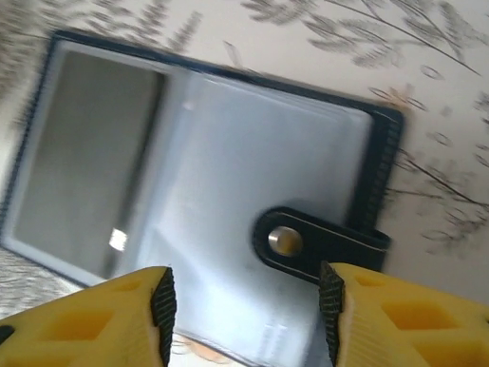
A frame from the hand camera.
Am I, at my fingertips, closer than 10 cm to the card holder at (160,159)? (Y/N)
Y

